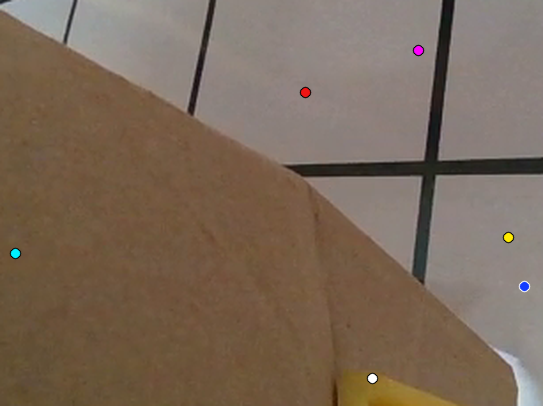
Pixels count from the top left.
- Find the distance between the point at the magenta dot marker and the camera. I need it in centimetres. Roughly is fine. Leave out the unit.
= 19
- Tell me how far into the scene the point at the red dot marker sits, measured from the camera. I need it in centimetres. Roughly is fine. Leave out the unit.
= 21
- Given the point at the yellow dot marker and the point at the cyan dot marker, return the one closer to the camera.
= point at the cyan dot marker
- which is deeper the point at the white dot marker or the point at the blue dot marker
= point at the blue dot marker
